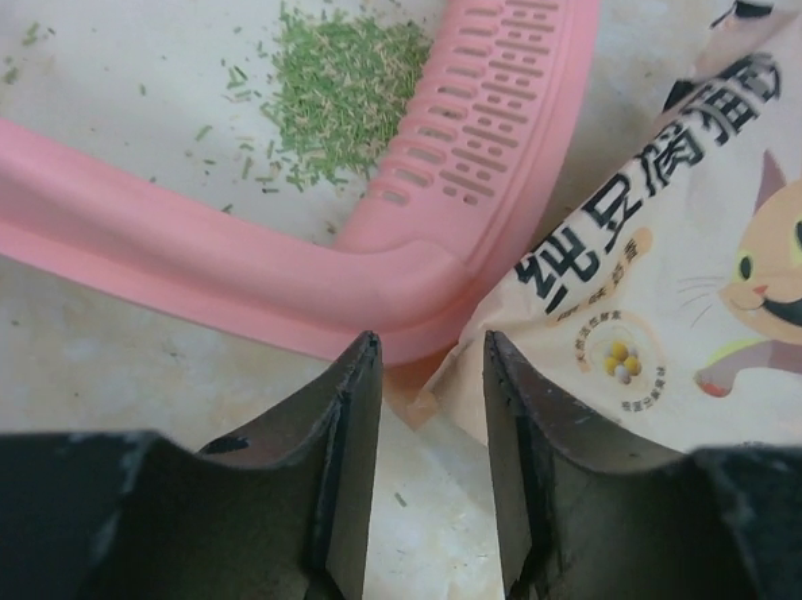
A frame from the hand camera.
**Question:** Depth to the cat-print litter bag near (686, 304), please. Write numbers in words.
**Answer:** one hundred ninety-seven millimetres

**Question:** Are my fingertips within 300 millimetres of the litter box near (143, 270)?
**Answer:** yes

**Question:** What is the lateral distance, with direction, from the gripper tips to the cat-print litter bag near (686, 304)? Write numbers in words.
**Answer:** right: ninety-five millimetres

